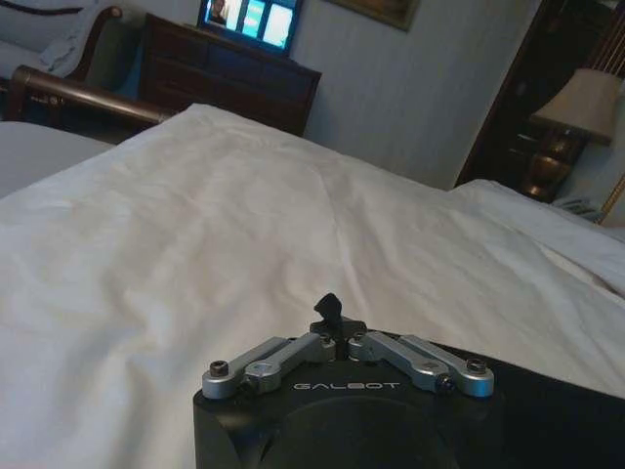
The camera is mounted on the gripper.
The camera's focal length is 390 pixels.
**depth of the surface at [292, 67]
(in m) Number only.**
2.59

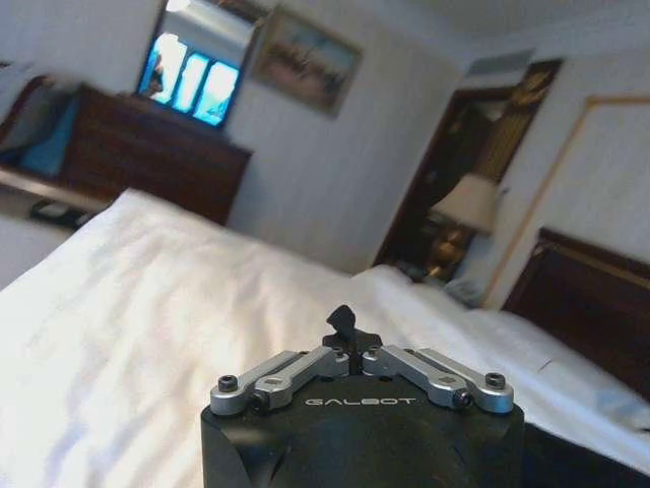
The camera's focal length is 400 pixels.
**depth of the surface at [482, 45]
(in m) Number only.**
3.45

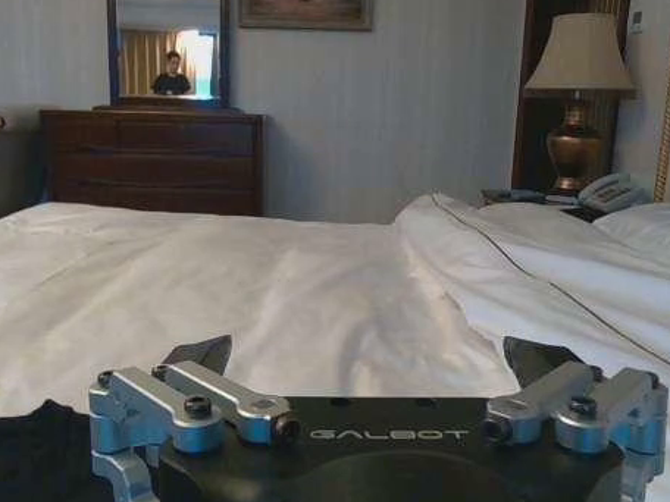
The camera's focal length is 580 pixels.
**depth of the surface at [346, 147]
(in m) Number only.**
3.58

